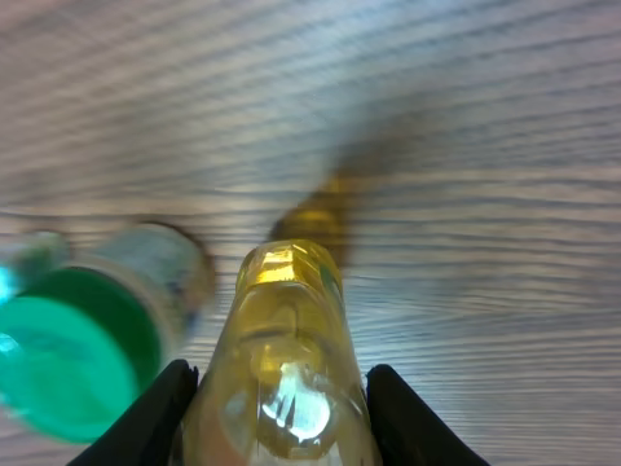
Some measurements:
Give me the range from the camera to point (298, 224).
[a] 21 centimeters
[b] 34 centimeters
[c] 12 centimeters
a
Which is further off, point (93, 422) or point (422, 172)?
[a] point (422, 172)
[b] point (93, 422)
a
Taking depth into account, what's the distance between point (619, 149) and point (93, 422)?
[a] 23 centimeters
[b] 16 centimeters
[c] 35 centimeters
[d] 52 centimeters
a
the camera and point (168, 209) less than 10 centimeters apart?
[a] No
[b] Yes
a
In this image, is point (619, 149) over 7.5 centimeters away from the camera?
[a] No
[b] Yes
b
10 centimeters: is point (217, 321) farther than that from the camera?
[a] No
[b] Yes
b
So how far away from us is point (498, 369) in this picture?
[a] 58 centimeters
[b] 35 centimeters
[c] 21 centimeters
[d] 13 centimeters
c
